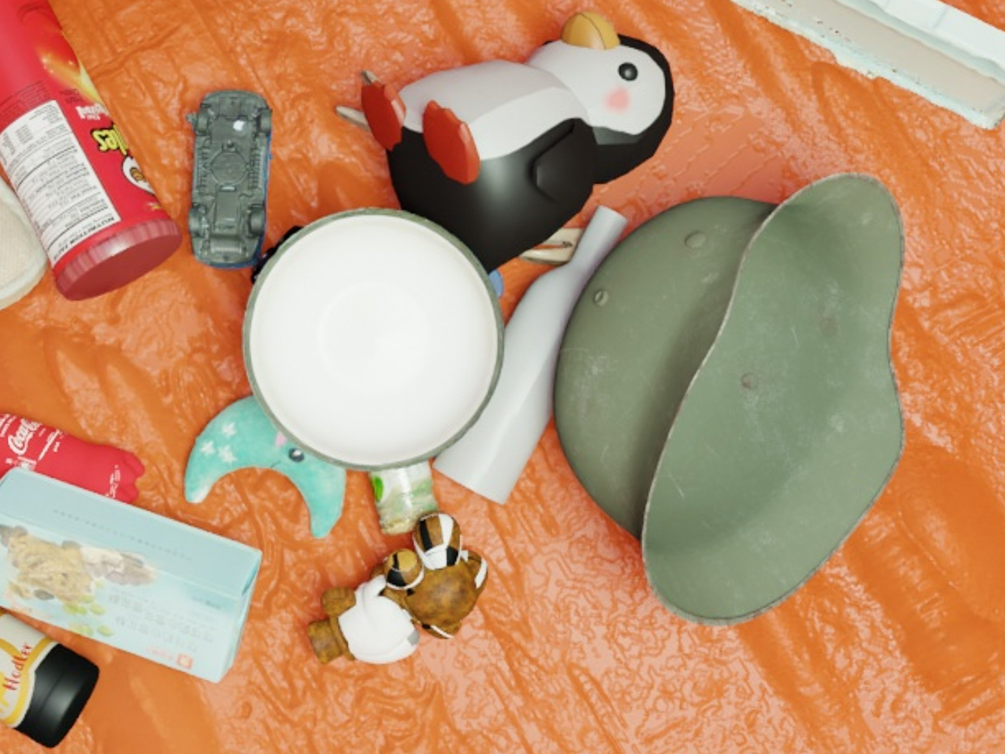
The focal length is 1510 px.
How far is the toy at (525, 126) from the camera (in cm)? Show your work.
Endpoints: (402, 208), (652, 45)
Real span ≈ 18.7 cm
Apparent span = √((652 − 402)² + (208 − 45)²) = 298 px
Depth = focal length × real span / apparent span = 1510 × 18.7 / 298 = 94.8 cm
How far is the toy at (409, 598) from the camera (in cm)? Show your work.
Endpoints: (322, 662), (471, 550)
Real span ≈ 11.6 cm
Apparent span = √((471 − 322)² + (662 − 550)²) = 186 px
Depth = focal length × real span / apparent span = 1510 × 11.6 / 186 = 94.2 cm
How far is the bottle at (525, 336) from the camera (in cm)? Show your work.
Endpoints: (612, 210), (467, 488)
Real span ≈ 19.9 cm
Apparent span = √((612 − 467)² + (488 − 210)²) = 314 px
Depth = focal length × real span / apparent span = 1510 × 19.9 / 314 = 95.7 cm
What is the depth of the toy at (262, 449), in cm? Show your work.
Endpoints: (192, 446), (345, 489)
Real span ≈ 10.2 cm
Apparent span = √((345 − 192)² + (489 − 446)²) = 159 px
Depth = focal length × real span / apparent span = 1510 × 10.2 / 159 = 96.9 cm
